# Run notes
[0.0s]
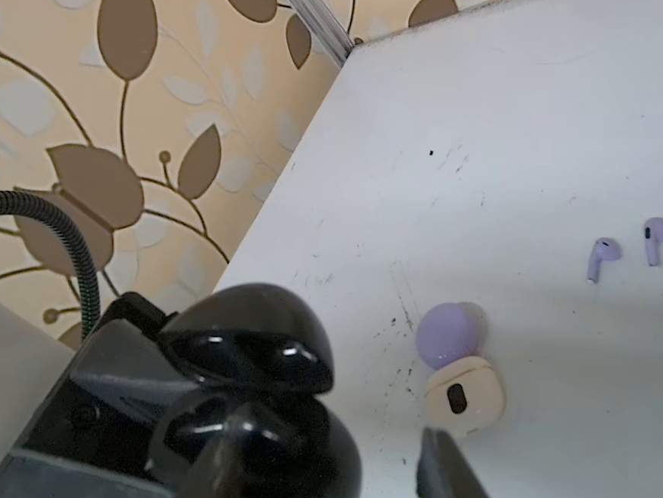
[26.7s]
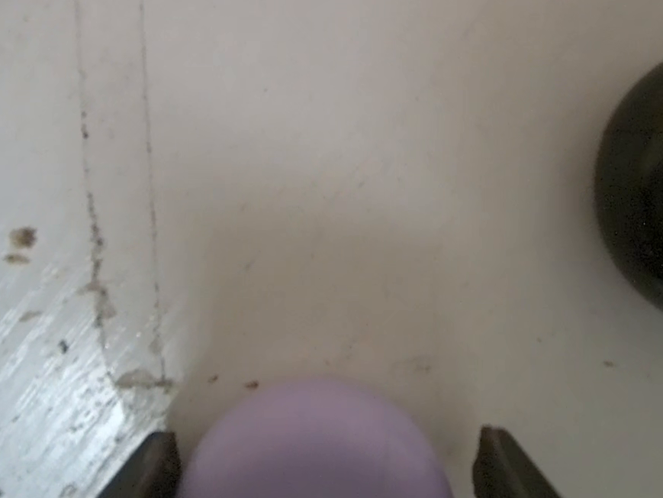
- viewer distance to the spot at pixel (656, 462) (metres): 0.112
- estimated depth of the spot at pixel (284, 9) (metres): 0.090
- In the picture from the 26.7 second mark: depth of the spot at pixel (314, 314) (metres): 0.102
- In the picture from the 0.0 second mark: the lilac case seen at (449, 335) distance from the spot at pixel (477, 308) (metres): 0.038
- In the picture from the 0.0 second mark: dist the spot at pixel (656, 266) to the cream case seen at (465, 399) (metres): 0.152
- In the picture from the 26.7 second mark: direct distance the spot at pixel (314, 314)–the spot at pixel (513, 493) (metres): 0.042
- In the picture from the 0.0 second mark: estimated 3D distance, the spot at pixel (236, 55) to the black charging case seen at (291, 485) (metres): 0.757
